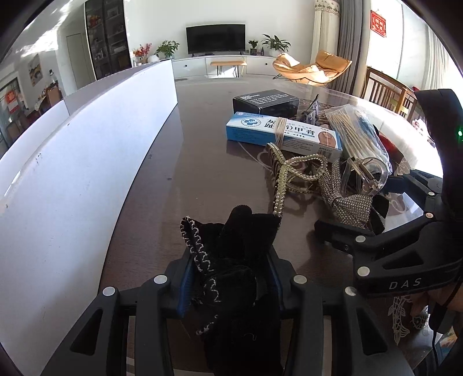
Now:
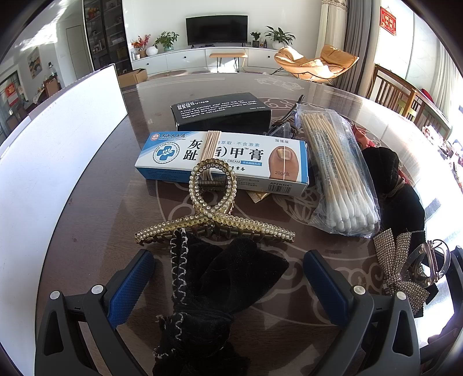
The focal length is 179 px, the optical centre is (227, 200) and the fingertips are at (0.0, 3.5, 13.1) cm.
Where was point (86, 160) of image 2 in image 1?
[157, 128]
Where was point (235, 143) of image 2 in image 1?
[297, 125]
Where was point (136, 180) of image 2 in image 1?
[213, 141]
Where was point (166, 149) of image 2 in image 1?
[251, 120]
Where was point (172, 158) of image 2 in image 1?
[256, 125]
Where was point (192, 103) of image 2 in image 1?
[249, 96]
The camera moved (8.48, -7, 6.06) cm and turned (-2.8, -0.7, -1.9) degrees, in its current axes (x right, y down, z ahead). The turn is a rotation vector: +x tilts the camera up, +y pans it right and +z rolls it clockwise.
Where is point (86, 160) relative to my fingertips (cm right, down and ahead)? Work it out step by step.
Match in image 1: (157, 128)
Lens distortion: too large to triangulate
Estimated depth ≈ 17.4 cm
Right of the camera ≈ -18.3 cm
Down from the camera ≈ -5.2 cm
From the fingertips = (right, down, depth) − fingertips = (-18.3, -5.2, 17.4) − (0.0, 3.5, 13.1) = (-18.3, -8.7, 4.3) cm
Would the fingertips close on that exact spot? no
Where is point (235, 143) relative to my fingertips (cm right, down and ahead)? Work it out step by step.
Match in image 1: (297, 125)
Lens distortion: too large to triangulate
Estimated depth ≈ 13.6 cm
Right of the camera ≈ 0.6 cm
Down from the camera ≈ -4.5 cm
From the fingertips = (right, down, depth) − fingertips = (0.6, -4.5, 13.6) − (0.0, 3.5, 13.1) = (0.6, -8.0, 0.5) cm
Would the fingertips close on that exact spot? no
